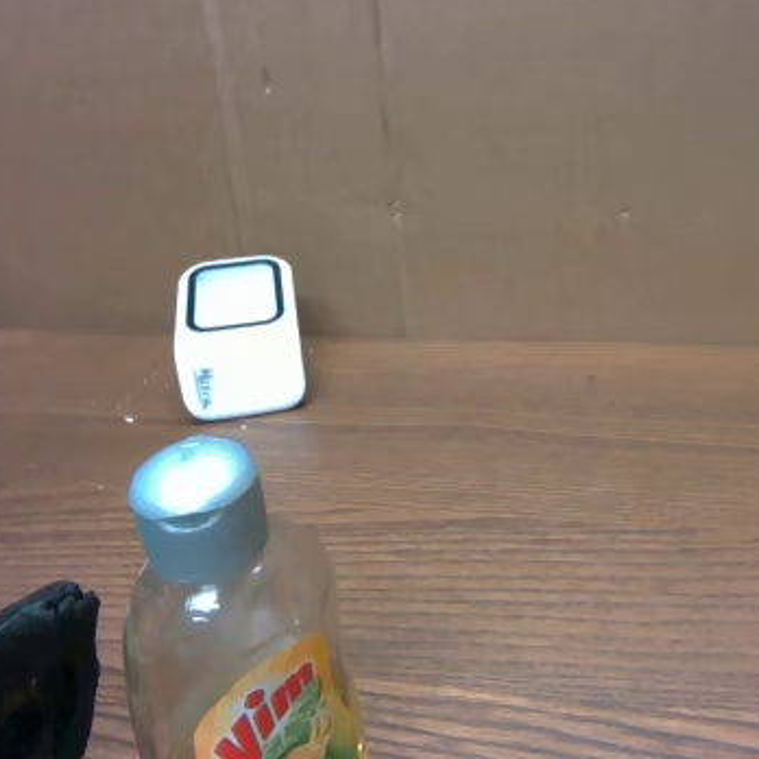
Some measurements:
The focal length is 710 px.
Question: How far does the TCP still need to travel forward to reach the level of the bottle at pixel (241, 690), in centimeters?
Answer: 5.8 cm in the pointing direction.

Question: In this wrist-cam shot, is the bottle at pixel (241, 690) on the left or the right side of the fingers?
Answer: From what I can see, left.

